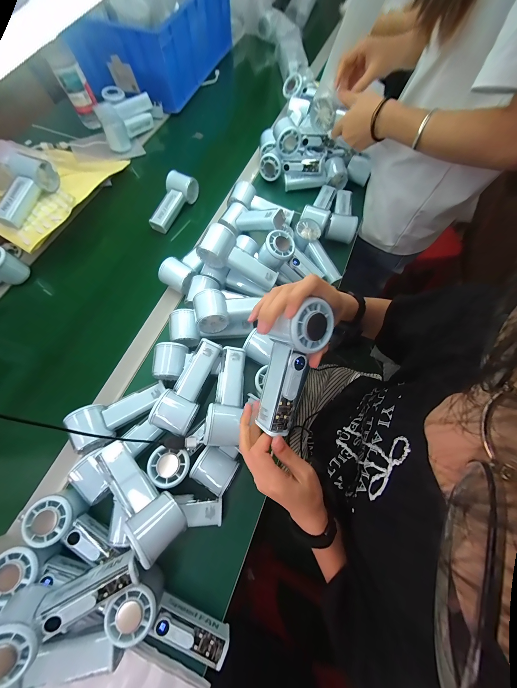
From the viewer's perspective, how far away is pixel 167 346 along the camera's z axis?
40.9 cm

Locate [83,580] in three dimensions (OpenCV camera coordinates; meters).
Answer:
(-0.212, 0.287, 0.292)

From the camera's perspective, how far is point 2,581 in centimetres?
29.5

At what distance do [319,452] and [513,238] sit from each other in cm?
85.7

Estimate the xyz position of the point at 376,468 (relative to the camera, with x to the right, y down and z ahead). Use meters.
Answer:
(0.142, 0.150, 0.292)

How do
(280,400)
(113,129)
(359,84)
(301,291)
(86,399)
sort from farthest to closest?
(86,399), (113,129), (359,84), (280,400), (301,291)

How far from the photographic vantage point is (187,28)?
2.250ft

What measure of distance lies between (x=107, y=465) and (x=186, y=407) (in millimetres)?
123

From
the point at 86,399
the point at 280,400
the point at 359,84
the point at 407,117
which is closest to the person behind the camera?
the point at 280,400

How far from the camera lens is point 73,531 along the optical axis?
0.33 metres

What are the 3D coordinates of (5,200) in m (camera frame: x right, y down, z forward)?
(-0.499, -0.282, 0.474)

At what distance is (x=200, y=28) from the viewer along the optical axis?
75.2cm

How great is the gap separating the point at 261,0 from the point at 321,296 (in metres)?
1.56

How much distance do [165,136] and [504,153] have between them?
878mm

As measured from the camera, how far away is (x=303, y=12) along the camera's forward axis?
1004 millimetres

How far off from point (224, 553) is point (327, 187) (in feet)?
2.56

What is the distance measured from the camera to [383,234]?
621 millimetres

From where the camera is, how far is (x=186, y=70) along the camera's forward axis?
2.428ft

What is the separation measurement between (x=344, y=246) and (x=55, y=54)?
85.4cm

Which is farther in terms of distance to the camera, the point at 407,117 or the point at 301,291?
the point at 407,117

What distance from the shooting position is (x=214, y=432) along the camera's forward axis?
33.9 centimetres

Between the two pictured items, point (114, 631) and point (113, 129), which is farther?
point (113, 129)

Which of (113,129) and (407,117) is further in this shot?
(113,129)
